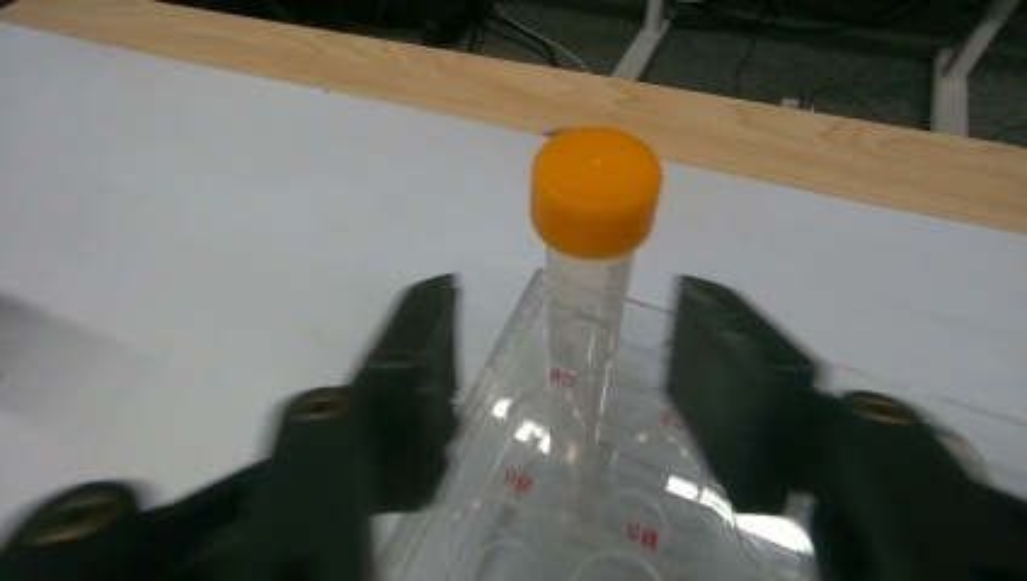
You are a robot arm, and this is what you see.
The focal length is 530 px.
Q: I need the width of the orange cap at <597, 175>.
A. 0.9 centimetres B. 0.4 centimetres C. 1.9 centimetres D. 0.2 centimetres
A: C.
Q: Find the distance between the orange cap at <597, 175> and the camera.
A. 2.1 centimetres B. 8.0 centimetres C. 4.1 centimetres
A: B.
